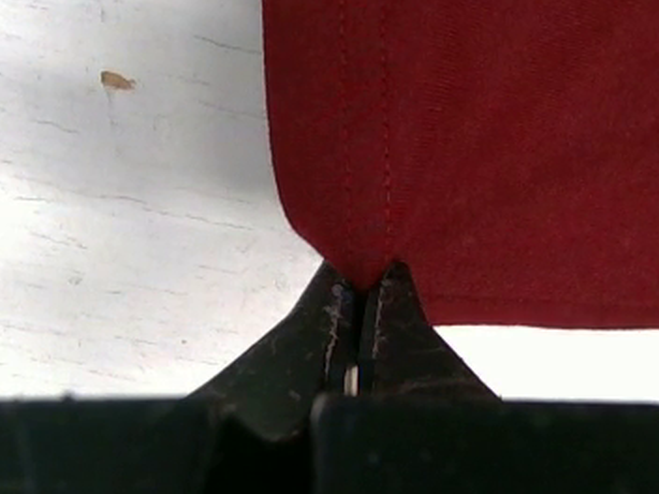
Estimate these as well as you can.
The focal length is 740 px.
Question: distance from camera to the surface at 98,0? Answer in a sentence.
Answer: Along the camera's viewing axis, the surface at 98,0 is 15.3 cm out.

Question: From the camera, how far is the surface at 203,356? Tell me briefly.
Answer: The surface at 203,356 is at a depth of 20.2 cm.

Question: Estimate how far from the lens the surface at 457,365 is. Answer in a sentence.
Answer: Seen from the camera, the surface at 457,365 lies at a depth of 9.1 cm.

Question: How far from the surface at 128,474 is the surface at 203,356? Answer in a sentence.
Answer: The surface at 128,474 lies at a distance from the surface at 203,356 of about 17.0 cm.

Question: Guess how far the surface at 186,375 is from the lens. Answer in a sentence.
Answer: From where the picture was taken, the surface at 186,375 is about 20.6 cm away.

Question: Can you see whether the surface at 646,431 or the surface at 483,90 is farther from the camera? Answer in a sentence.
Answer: Between the surface at 646,431 and the surface at 483,90, the greater distance from the camera belongs to the surface at 483,90.

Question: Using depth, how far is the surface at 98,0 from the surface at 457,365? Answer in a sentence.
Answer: The distance from the surface at 98,0 to the surface at 457,365 is 11.0 cm.

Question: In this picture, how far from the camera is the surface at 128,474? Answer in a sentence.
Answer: Along the camera's viewing axis, the surface at 128,474 is 3.5 cm out.

